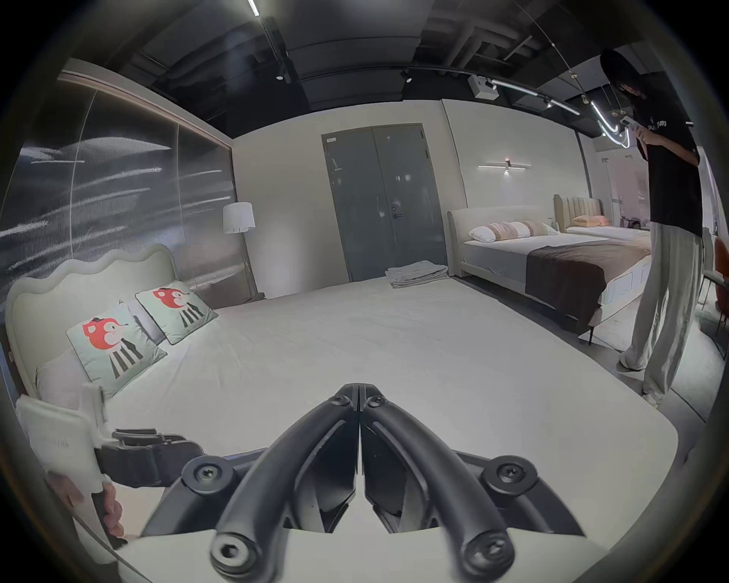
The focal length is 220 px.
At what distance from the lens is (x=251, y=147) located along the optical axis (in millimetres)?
2430

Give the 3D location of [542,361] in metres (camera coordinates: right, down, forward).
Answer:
(0.373, 0.144, 0.337)

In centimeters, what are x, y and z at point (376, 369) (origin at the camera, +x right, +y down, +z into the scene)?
(2.6, 17.2, 46.6)

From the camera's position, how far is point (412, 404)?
340mm

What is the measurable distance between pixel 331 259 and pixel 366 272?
520 millimetres

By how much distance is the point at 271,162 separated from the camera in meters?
2.516

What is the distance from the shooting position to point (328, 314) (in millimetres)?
869

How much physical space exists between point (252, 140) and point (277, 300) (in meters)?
2.803

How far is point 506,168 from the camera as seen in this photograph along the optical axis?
2.584m

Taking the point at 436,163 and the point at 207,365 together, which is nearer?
the point at 207,365

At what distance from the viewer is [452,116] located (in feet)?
7.787

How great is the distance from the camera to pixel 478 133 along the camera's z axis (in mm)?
2445

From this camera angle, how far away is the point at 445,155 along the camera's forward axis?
101.39 inches

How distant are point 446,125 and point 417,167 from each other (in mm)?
925

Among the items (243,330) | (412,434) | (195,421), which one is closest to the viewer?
(412,434)

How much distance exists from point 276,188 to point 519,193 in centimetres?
376.5

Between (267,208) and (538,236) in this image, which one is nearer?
(538,236)

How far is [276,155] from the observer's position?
2.496m

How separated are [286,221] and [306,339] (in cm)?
251.3

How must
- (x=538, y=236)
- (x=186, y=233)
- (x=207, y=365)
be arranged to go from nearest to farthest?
(x=207, y=365) < (x=186, y=233) < (x=538, y=236)

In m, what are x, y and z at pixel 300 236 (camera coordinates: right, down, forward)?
(-0.870, -0.766, 2.803)

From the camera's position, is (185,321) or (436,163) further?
(436,163)

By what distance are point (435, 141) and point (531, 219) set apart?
6.196 ft
